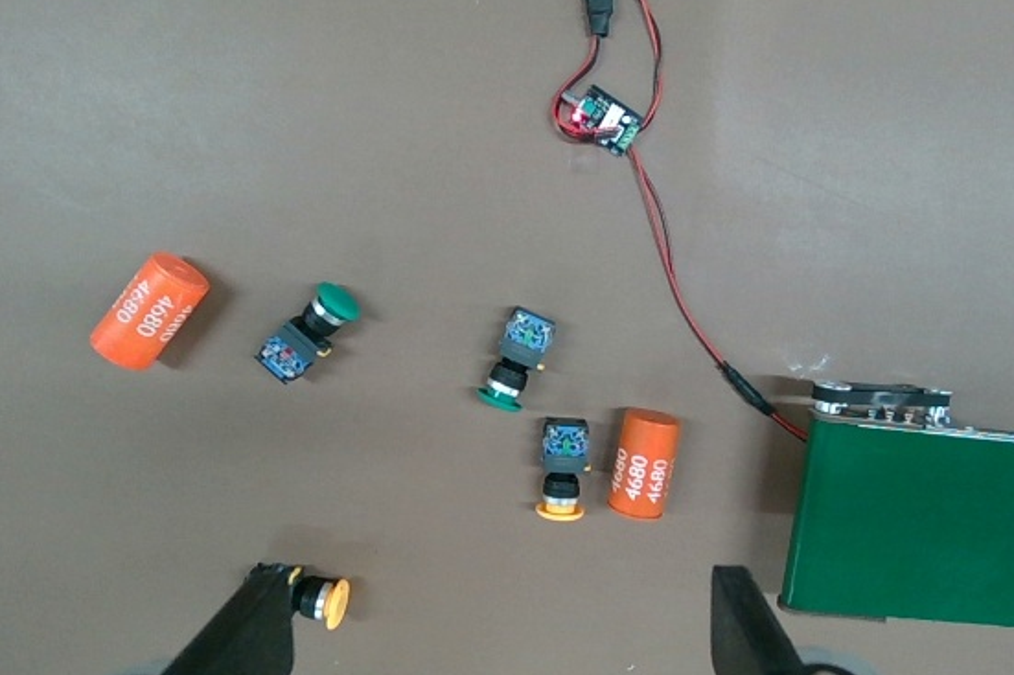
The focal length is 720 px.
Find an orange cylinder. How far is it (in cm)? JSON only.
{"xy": [166, 287], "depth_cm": 51.6}
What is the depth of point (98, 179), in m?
0.547
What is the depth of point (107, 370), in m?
0.566
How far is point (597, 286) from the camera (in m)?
0.575
